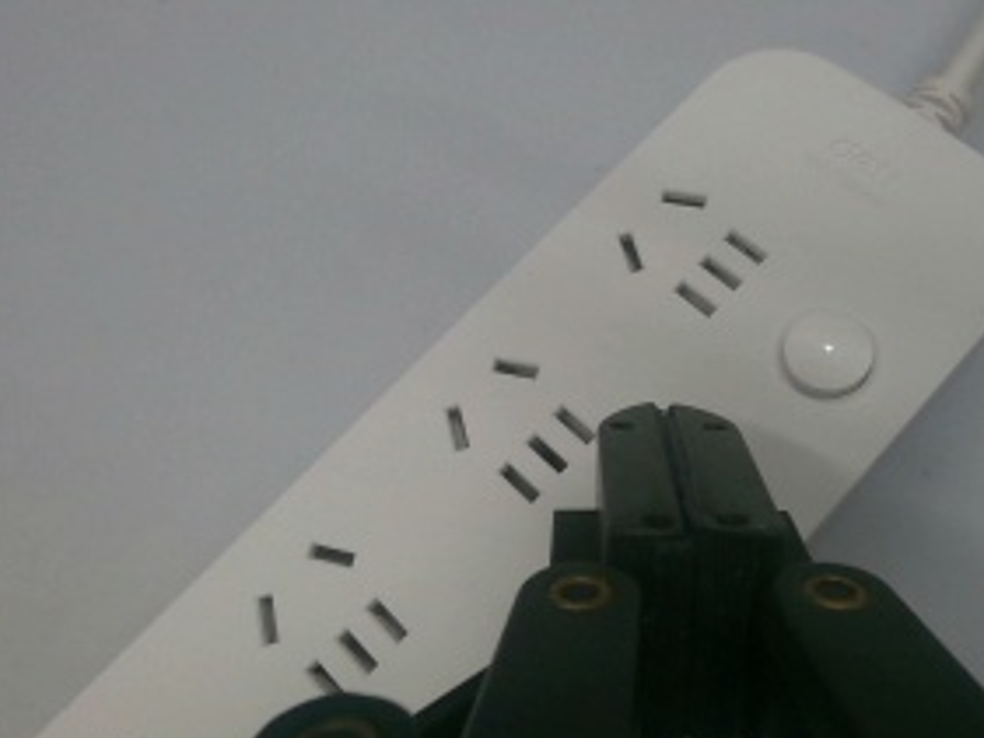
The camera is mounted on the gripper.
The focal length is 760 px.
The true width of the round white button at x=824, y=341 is 0.014 m.
